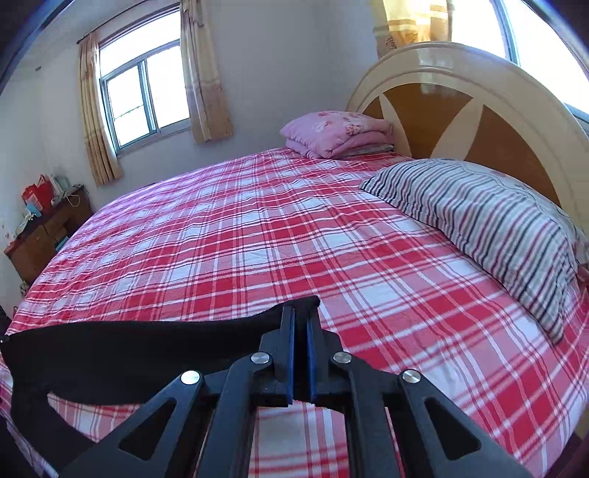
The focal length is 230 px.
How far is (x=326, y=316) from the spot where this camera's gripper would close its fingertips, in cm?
17.4

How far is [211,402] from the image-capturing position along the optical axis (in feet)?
0.200

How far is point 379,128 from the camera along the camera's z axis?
88.9cm

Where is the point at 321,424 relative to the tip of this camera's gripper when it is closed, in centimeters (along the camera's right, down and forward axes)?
(2.2, 12.1, 3.4)

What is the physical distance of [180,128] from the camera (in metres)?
1.739

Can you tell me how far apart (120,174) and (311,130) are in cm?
207.3

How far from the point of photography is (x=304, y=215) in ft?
1.759

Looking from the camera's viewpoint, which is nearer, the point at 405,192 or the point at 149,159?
the point at 405,192

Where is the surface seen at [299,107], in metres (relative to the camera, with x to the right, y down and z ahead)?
(0.028, -1.370, 1.818)

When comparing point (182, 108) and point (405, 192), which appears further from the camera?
point (182, 108)

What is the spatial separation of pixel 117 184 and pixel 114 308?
229.5 centimetres

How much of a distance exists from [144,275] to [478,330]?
614 mm

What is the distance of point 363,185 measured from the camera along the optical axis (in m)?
0.609

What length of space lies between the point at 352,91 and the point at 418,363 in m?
1.665

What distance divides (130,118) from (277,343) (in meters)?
2.663

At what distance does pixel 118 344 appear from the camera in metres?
0.142

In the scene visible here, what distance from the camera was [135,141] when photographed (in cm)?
166.3

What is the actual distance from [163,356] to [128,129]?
260.0 cm

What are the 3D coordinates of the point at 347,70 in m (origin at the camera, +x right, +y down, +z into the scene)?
(0.368, -1.326, 1.207)

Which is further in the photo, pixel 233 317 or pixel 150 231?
pixel 150 231

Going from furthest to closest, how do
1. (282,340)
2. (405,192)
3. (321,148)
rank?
(321,148) > (405,192) > (282,340)

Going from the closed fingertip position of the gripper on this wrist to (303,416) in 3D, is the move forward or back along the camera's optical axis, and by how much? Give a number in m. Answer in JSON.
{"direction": "forward", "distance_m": 0.044}

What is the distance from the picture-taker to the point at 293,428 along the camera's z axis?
0.534 ft

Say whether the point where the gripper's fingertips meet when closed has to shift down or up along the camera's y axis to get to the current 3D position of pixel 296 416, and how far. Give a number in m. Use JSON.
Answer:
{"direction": "down", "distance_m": 0.119}

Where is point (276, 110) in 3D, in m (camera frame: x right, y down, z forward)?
(-0.185, -1.328, 1.800)

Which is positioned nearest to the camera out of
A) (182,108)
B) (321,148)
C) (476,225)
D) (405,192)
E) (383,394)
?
(383,394)

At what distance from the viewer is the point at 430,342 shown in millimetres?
207
